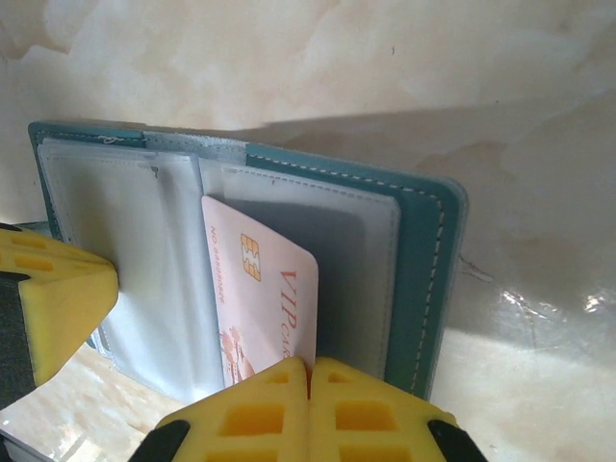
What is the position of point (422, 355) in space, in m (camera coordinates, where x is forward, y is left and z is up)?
(0.094, -0.028, -0.030)

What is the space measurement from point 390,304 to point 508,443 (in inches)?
2.39

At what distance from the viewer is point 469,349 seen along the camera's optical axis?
0.336 feet

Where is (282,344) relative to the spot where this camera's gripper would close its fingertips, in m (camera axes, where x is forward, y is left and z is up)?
(0.005, 0.007, 0.007)

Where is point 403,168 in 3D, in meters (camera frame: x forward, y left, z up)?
(0.092, -0.023, 0.016)

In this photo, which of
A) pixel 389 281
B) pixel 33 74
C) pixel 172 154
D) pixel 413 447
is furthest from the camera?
pixel 33 74

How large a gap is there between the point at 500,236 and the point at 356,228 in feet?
0.11

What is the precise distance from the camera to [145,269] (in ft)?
0.43

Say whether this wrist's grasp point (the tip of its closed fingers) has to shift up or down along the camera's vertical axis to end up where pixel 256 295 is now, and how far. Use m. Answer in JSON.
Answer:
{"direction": "up", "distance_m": 0.019}

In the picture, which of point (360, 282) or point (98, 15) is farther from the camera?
point (98, 15)

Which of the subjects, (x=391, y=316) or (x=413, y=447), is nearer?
(x=413, y=447)

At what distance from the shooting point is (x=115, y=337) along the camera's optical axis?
159 millimetres

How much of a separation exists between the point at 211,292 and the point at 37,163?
8.9 cm

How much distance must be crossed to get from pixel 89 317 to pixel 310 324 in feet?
0.28

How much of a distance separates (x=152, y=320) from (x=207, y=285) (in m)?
0.03

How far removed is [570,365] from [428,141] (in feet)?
0.21

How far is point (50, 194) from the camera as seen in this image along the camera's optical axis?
0.469 ft

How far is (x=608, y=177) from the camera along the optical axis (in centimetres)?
7.6

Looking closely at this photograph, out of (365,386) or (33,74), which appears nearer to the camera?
(365,386)

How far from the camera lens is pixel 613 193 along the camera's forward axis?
76mm

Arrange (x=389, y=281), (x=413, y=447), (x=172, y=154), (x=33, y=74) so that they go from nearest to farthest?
(x=413, y=447)
(x=389, y=281)
(x=172, y=154)
(x=33, y=74)

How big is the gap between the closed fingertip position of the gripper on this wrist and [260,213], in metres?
0.04

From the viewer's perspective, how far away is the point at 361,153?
0.312 feet

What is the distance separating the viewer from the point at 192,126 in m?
0.11

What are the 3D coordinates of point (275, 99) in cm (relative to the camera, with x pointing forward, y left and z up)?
(9.9, 0.9, 3.6)

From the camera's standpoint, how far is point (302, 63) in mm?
93

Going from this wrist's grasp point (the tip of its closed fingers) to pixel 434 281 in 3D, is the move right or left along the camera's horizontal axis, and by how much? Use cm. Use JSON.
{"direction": "right", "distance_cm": 2.8}
